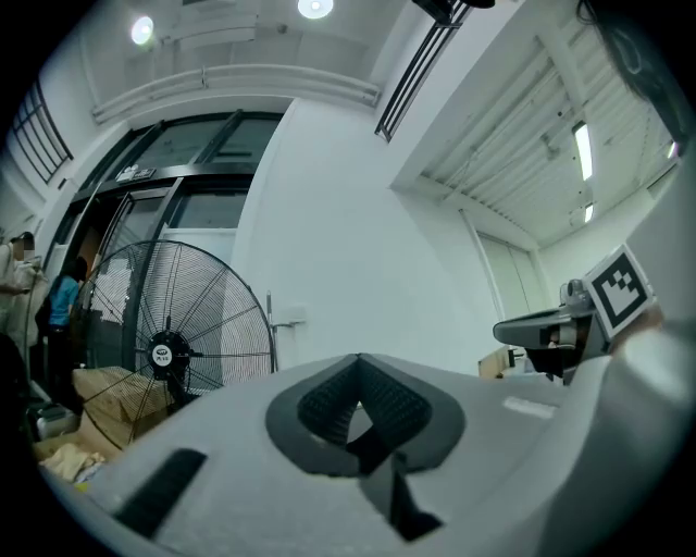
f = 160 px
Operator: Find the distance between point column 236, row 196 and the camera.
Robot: approx. 1312 millimeters
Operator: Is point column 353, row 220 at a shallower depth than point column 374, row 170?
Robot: yes
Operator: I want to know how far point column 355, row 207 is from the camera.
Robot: approx. 1188 millimeters
